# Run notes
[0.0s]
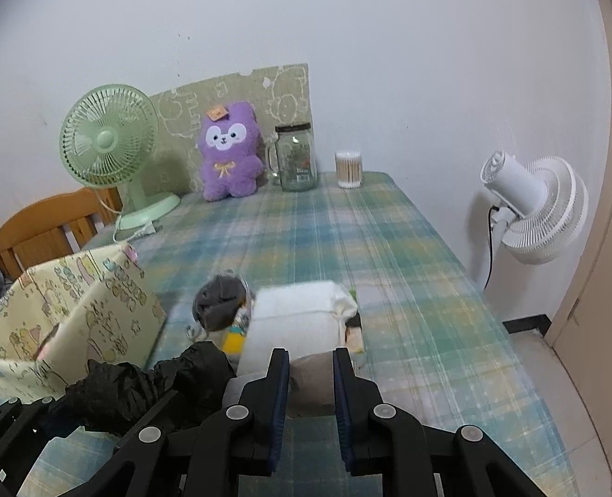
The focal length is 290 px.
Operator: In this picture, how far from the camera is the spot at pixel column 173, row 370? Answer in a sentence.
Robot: The depth is 0.132 m.
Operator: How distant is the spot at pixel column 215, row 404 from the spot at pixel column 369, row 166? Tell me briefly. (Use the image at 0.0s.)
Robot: Roughly 0.651 m in a straight line.
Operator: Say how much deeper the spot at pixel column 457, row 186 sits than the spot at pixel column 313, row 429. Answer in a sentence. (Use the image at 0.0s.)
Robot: The gap is 0.531 m.
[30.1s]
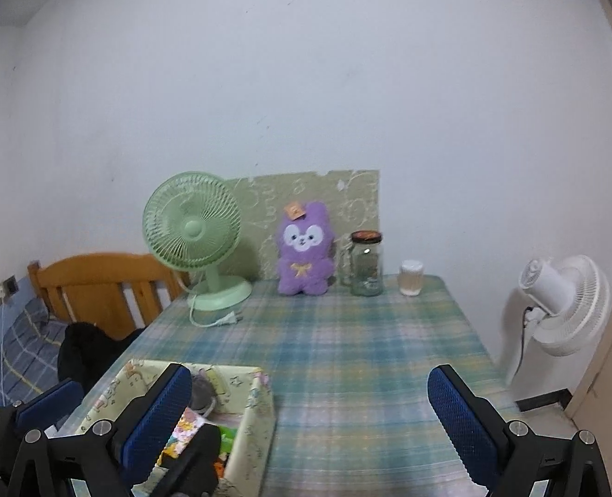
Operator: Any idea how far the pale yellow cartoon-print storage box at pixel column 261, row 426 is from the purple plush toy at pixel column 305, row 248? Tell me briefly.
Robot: Best guess: 0.446 m.
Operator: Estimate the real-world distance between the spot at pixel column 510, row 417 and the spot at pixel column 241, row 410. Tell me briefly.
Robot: ~0.370 m
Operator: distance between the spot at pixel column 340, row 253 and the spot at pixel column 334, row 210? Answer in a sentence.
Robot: I get 0.115 m.
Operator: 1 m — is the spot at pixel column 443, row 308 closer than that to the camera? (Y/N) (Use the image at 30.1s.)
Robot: Y.
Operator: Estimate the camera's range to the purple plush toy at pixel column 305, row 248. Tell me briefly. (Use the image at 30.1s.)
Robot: Estimated at 0.659 m.
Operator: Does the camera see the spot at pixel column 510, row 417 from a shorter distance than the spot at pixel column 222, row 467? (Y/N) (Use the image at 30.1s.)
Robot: N.
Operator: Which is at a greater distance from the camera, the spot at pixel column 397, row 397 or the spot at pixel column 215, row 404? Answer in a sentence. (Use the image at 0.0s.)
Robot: The spot at pixel column 397, row 397 lies farther out.
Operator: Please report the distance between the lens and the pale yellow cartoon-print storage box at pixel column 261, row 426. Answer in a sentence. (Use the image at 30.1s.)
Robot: The depth is 0.255 m.
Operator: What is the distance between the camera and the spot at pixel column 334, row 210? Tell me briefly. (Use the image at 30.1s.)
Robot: Approximately 0.724 m.
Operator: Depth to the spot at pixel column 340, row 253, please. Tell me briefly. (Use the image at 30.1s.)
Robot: Somewhere near 0.753 m.
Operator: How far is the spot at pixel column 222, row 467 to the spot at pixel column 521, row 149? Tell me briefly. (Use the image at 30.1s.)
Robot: Just about 0.943 m.
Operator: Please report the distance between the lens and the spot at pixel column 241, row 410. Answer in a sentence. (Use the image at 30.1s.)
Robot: It's roughly 0.314 m from the lens.
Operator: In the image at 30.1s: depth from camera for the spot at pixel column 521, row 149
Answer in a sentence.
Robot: I'd estimate 0.598 m.
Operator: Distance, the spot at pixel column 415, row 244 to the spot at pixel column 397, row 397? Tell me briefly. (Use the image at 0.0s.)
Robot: roughly 0.233 m
